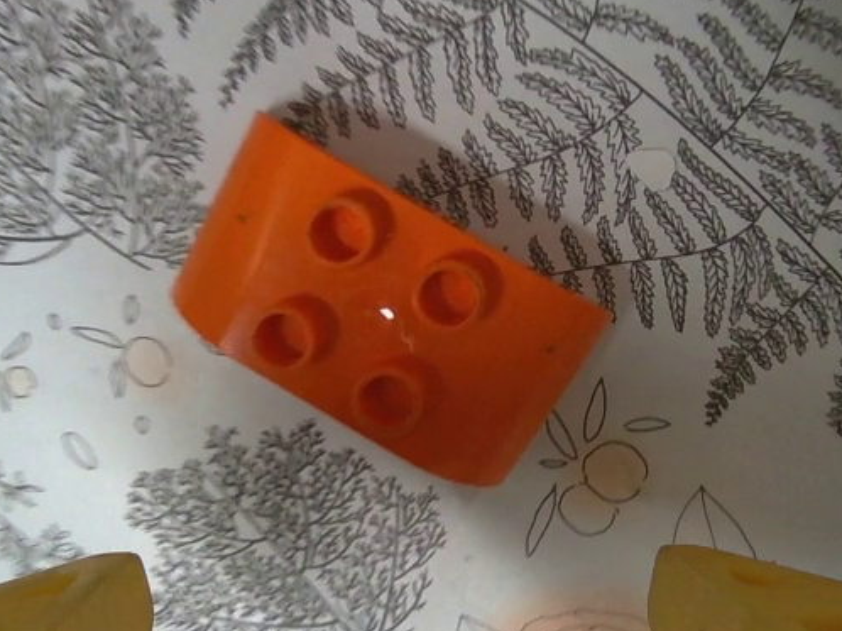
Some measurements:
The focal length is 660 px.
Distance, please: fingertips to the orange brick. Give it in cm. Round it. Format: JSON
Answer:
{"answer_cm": 4}
